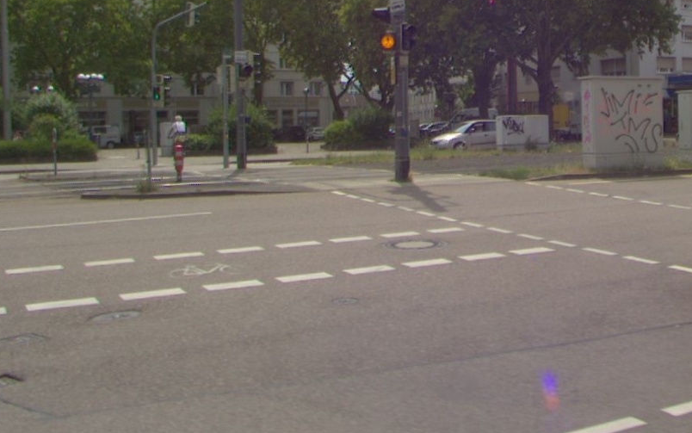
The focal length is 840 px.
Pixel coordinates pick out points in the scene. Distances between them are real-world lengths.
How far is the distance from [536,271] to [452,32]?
39.6m

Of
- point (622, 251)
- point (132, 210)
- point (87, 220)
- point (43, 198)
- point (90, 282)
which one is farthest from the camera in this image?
point (43, 198)

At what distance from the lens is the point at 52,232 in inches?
476

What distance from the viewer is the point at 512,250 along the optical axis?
960 cm

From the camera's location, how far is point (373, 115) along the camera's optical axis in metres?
46.3

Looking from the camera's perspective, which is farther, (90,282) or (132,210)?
(132,210)

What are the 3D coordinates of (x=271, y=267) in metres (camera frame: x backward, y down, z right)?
(-9.00, 0.48, -0.71)

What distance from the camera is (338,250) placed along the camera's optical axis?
993 centimetres

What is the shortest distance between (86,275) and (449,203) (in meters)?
6.90

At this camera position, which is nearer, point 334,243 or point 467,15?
point 334,243

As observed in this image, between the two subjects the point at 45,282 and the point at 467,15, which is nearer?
the point at 45,282

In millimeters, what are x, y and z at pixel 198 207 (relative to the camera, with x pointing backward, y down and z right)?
(-14352, -161, -2291)

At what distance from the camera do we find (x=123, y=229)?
483 inches

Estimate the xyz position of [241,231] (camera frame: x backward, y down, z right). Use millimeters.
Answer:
(-11775, 169, -1325)

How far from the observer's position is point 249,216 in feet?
43.2

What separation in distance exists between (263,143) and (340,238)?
3310cm

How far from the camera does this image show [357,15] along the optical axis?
170 feet

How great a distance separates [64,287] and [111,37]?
58.8 metres

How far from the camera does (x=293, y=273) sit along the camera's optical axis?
8.64 metres

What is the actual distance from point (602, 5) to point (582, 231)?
40297 millimetres

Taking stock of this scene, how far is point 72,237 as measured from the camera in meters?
11.7

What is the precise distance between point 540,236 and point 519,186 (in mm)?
6091

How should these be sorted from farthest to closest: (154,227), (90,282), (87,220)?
(87,220) > (154,227) > (90,282)
